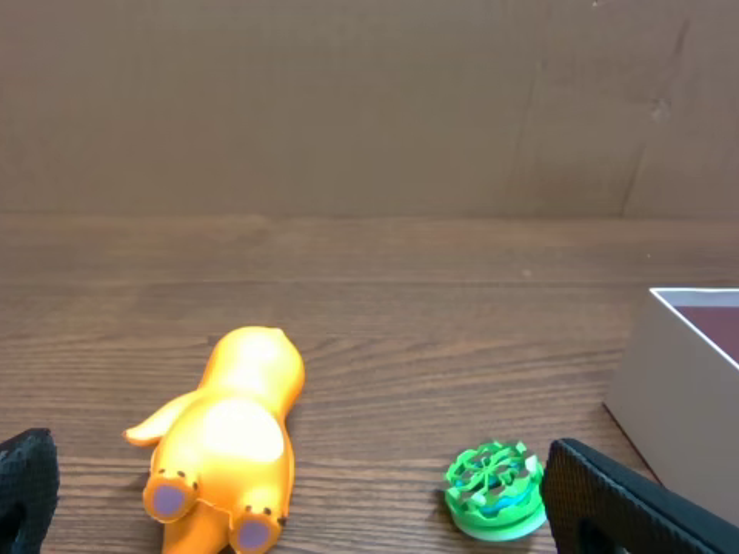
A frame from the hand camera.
Starting your eye at the green disc toy at pixel (x=494, y=474) in the image and moving it to the orange plush toy at pixel (x=217, y=491), does your gaze move right or left?
left
Which would a vertical shutter slit moving right-to-left across the frame expose last, the green disc toy at pixel (x=494, y=474) or the orange plush toy at pixel (x=217, y=491)?
the orange plush toy
